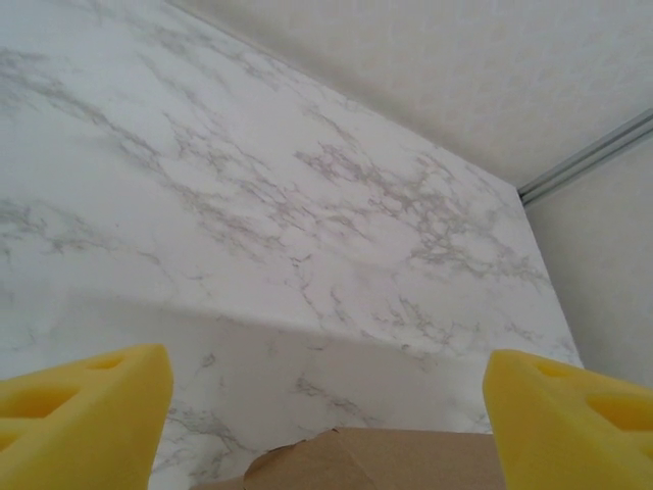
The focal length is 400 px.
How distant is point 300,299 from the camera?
39.5cm

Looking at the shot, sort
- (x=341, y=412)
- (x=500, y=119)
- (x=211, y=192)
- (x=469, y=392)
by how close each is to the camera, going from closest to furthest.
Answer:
(x=341, y=412) < (x=211, y=192) < (x=469, y=392) < (x=500, y=119)

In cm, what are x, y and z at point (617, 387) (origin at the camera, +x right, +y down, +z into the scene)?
(5.3, 2.6, 7.2)

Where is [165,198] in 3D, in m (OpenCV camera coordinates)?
(-0.144, -0.041, 0.361)

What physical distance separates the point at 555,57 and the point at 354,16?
323 millimetres

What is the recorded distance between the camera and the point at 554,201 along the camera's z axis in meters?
0.853

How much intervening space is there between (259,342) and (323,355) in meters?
0.067

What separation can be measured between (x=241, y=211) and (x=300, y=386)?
0.583 feet

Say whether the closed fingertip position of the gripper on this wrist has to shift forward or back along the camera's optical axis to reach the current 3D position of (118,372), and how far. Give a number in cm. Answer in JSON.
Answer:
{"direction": "back", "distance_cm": 1.9}

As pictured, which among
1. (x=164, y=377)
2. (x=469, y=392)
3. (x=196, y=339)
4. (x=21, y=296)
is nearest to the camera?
(x=164, y=377)

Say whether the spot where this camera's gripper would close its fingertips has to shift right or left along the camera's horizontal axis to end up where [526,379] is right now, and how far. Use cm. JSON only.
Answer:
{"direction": "right", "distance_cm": 3.8}

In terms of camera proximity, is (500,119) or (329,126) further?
(500,119)

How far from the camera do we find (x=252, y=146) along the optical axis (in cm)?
45.6

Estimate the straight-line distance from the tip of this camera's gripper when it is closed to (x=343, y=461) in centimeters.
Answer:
8.0

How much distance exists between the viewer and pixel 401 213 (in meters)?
0.563

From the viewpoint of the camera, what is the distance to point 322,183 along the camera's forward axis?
49.7cm

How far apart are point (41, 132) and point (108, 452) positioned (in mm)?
344

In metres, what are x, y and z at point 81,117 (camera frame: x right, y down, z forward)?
(-0.216, -0.111, 0.350)

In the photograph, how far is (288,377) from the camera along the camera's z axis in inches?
13.72

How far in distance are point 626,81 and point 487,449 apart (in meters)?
0.720

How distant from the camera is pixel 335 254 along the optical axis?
0.451m

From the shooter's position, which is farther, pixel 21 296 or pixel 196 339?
pixel 196 339

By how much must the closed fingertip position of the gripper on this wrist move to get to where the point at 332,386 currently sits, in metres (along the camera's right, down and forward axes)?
(0.005, 0.103, 0.274)

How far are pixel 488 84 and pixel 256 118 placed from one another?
402 millimetres

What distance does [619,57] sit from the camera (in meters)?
0.615

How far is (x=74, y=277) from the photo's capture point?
0.289m

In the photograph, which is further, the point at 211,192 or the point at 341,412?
the point at 211,192
